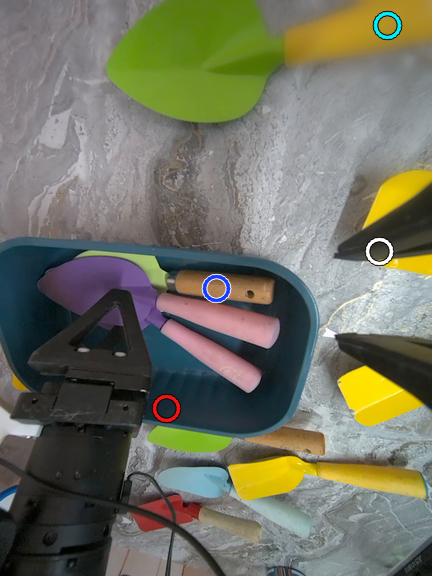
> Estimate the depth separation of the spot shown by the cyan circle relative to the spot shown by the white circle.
66 millimeters
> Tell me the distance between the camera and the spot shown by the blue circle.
205 millimeters
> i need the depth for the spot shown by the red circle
229 millimeters
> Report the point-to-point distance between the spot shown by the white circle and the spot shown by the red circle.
219 millimeters
